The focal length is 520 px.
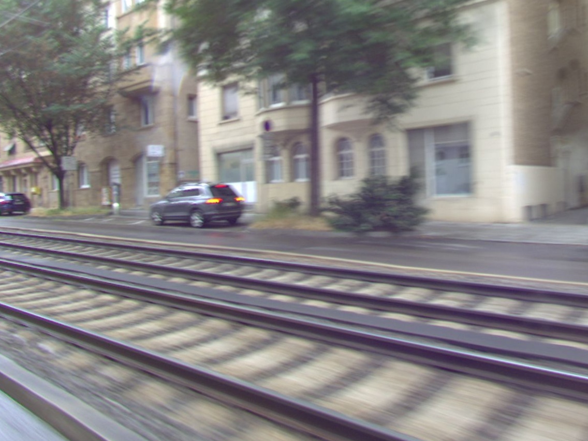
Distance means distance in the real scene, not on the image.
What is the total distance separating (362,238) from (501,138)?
225 inches

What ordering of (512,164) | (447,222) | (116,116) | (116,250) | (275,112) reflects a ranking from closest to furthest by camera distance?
(116,250) → (512,164) → (447,222) → (275,112) → (116,116)

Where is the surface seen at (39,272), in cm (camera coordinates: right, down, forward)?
(-452, 88, 1006)

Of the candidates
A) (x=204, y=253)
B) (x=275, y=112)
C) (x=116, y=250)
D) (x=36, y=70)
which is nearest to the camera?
(x=204, y=253)

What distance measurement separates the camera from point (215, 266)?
35.4 feet

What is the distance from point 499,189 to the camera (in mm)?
16158

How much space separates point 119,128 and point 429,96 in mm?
17414

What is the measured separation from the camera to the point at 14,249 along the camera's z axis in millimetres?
14780

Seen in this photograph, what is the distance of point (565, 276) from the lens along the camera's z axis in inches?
317

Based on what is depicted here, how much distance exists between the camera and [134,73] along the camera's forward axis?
28.5 m

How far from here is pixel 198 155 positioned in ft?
101

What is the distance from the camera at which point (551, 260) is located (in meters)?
9.88

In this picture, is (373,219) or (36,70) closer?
(373,219)

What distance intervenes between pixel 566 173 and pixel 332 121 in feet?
33.0

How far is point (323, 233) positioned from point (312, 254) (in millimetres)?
3751

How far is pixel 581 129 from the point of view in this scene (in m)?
22.2

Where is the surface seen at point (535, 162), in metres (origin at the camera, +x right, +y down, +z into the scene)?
(8.78, -2.04, 17.80)

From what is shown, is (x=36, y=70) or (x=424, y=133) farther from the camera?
(x=36, y=70)

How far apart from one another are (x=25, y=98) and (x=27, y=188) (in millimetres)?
18409

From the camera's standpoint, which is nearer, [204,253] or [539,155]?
[204,253]

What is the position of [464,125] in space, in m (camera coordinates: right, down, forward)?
(5.87, -3.18, 17.08)

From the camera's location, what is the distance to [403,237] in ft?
49.2

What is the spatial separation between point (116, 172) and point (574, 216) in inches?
1071
